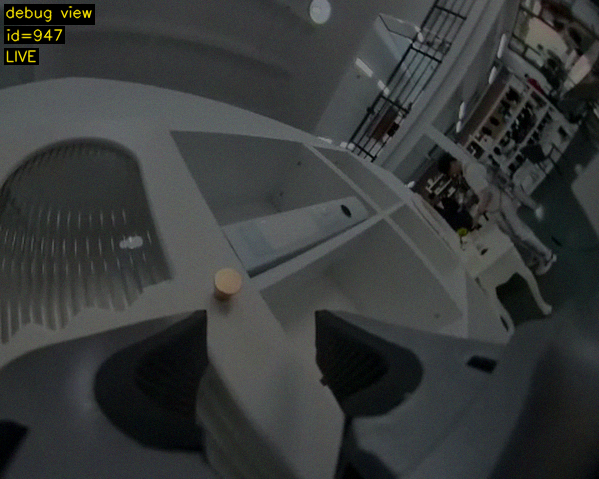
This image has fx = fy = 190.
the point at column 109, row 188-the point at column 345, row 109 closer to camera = the point at column 109, row 188
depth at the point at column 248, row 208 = 0.58 m
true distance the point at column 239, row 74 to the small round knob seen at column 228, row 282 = 5.20 m
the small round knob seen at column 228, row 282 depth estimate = 0.13 m
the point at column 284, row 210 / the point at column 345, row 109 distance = 6.04 m
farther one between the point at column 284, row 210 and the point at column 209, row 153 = the point at column 284, row 210
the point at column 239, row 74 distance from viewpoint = 3.31 m
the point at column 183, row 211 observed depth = 0.16 m
